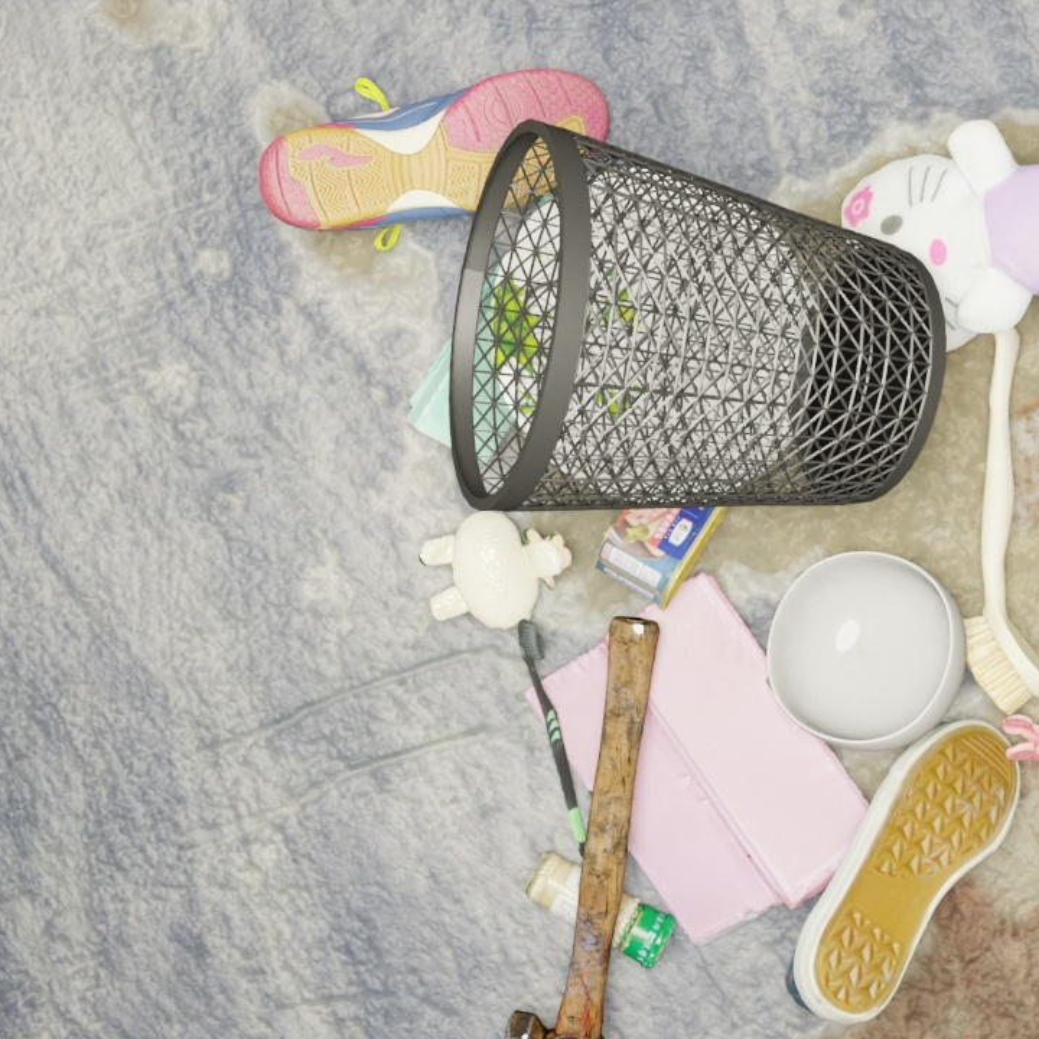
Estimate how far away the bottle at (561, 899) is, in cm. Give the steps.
Edges: (533, 872), (665, 945)
Real size parallel to the image plane ≈ 10.9 cm
Size in pixels = √((665 − 533)² + (945 − 872)²) = 151 px
Focal length ≈ 1320 px
Distance = focal length × real size / size in pixels = 1320 × 10.9 / 151 = 95.3 cm
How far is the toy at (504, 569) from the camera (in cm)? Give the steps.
Edges: (419, 558), (571, 558)
Real size parallel to the image plane ≈ 10.9 cm
Size in pixels = 571 − 419 = 152 px
Distance = focal length × real size / size in pixels = 1320 × 10.9 / 152 = 94.7 cm
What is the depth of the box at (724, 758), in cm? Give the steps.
Edges: (642, 614), (826, 883)
Real size parallel to the image plane ≈ 23.1 cm
Size in pixels = √((826 − 642)² + (883 − 614)²) = 326 px
Distance = focal length × real size / size in pixels = 1320 × 23.1 / 326 = 93.5 cm
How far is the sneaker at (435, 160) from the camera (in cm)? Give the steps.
Edges: (264, 201), (607, 107)
Real size parallel to the image plane ≈ 24.6 cm
Size in pixels = √((607 − 264)² + (201 − 107)²) = 356 px
Distance = focal length × real size / size in pixels = 1320 × 24.6 / 356 = 91.2 cm
